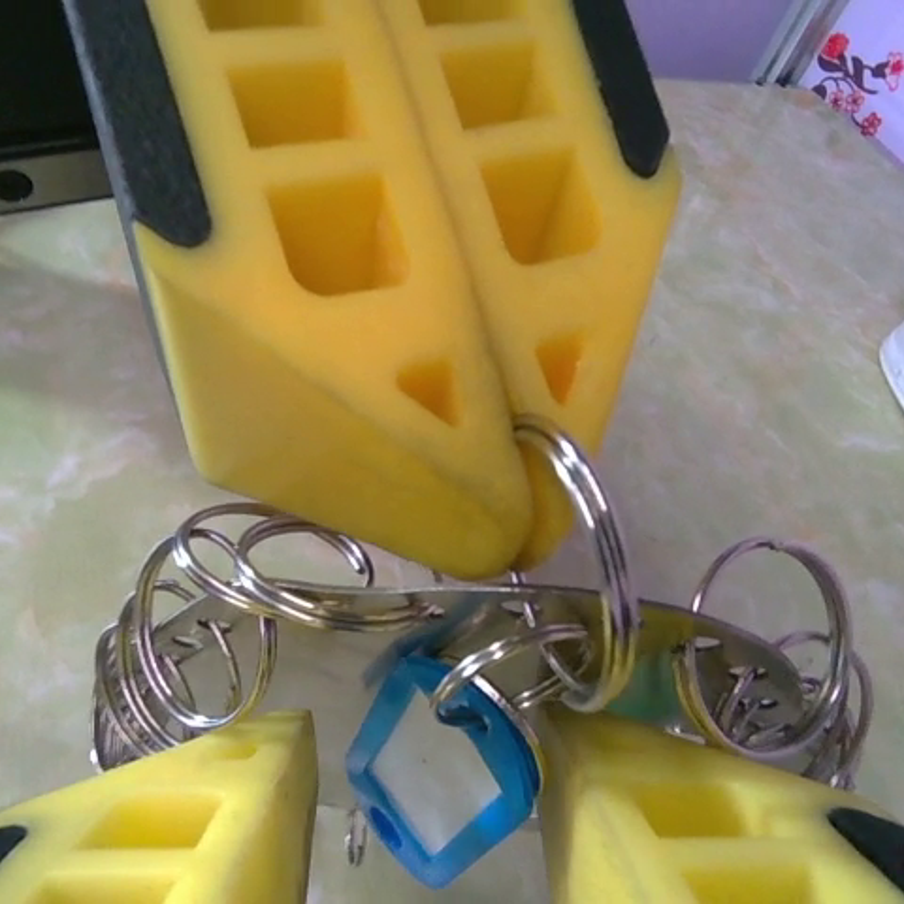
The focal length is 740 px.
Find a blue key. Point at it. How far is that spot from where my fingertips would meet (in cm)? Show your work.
Where the fingertips would meet: pixel (425, 740), depth ≈ 9.3 cm
Blue key: pixel (441, 791), depth ≈ 8.7 cm
Forward = object depth − fingertip depth = 8.7 − 9.3 = -0.6 cm
Right of the fingertips ≈ 0.2 cm
Down from the fingertips ≈ 0.4 cm
Straight-line distance = √(forward² + right² + down²) = √((-0.6)² + 0.2² + 0.4²) = 0.7 cm
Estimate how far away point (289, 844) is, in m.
0.07
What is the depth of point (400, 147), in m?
0.06
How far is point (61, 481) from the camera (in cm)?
29.2
